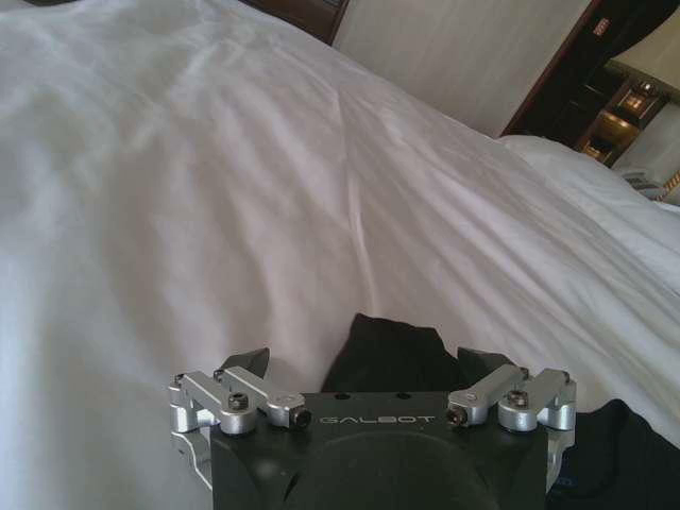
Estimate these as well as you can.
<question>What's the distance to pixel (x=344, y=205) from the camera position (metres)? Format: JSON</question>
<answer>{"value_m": 0.399}</answer>
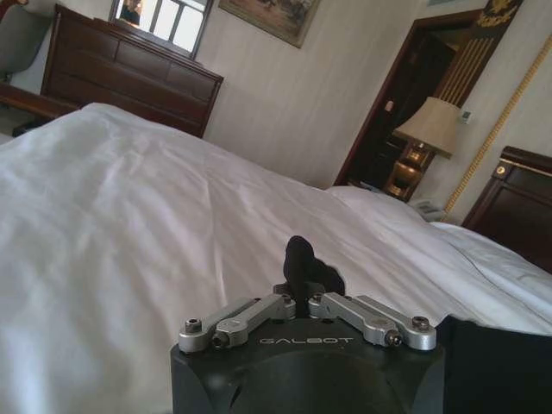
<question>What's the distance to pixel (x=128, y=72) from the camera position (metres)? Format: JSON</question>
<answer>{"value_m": 2.462}</answer>
